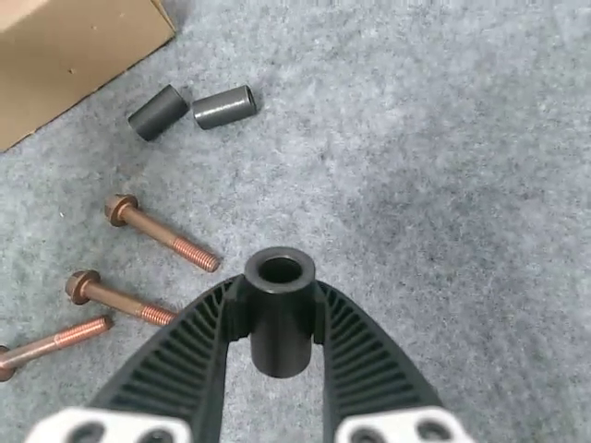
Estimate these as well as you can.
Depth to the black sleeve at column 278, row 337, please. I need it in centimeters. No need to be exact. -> 12 centimetres
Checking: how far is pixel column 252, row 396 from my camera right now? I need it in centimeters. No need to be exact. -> 22 centimetres
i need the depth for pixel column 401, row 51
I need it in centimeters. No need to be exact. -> 25 centimetres
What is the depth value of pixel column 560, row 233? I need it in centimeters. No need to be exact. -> 21 centimetres
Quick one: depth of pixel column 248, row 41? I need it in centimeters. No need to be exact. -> 27 centimetres
